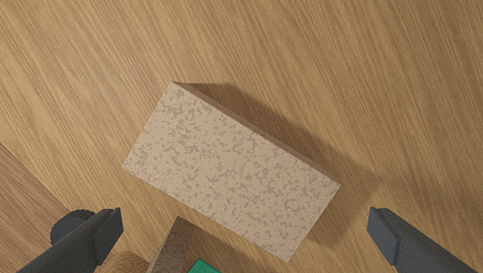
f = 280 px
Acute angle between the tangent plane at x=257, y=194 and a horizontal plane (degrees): 0
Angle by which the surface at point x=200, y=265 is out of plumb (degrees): 89
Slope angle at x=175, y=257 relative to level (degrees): 90
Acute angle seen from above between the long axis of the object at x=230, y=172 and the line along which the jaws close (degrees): 32
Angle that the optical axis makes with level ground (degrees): 81
